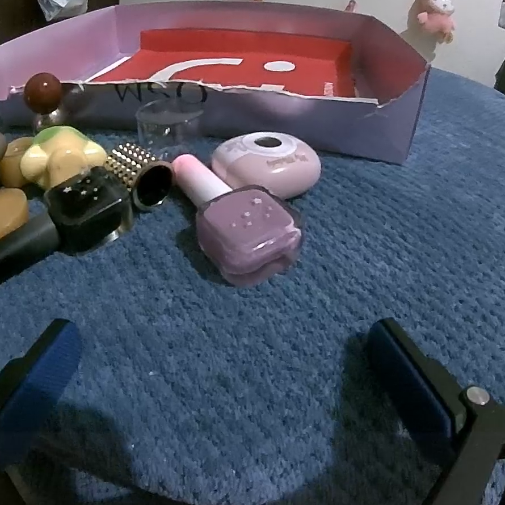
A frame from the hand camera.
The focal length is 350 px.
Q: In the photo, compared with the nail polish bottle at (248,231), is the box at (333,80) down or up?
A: up
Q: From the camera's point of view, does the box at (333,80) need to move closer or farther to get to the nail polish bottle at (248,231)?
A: closer
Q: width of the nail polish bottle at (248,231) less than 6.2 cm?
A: yes
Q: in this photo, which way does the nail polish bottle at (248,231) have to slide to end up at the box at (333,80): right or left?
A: right
